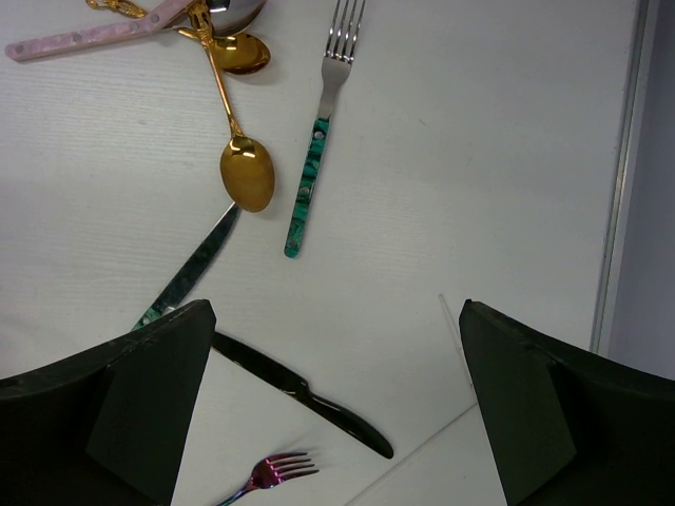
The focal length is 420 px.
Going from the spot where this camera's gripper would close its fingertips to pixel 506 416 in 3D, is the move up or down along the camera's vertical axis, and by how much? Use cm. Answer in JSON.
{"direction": "down", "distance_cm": 2.2}

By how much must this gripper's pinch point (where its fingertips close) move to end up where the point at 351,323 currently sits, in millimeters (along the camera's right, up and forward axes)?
(15, -42, 212)

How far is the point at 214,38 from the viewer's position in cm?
33.0

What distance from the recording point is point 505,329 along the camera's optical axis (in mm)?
109

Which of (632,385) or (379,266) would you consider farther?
(379,266)

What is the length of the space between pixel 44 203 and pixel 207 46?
18.5cm

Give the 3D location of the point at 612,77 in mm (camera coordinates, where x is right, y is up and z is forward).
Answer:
(245, 153, 361)

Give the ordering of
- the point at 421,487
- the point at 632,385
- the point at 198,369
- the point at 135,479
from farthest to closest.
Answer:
the point at 421,487 → the point at 198,369 → the point at 135,479 → the point at 632,385

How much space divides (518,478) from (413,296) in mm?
264

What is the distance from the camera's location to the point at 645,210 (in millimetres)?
368

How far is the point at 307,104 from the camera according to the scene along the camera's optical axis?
13.64 inches

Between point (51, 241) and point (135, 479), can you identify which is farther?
point (51, 241)

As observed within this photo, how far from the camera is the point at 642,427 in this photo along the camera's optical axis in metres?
0.059

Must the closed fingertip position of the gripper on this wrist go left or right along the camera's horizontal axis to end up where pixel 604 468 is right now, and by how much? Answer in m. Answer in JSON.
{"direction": "right", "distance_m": 0.045}

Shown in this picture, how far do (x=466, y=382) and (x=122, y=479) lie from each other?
1.095ft

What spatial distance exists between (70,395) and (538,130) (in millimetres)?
388

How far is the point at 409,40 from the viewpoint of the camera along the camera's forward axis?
348mm

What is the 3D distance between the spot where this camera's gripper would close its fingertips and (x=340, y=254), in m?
0.208

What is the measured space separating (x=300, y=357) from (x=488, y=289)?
0.176 meters

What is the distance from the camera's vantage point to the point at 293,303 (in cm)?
35.7

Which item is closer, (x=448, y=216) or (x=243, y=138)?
(x=243, y=138)

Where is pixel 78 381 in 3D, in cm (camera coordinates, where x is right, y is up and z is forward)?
(-4.7, -2.4, 7.6)

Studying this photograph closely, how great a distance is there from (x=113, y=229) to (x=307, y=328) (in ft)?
0.597

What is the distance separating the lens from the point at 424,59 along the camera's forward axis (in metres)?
0.350

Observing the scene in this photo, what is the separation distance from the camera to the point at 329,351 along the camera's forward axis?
1.186 ft

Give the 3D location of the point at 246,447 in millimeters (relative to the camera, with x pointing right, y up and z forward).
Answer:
(-77, -172, 362)

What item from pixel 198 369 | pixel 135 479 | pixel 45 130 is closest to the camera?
pixel 135 479
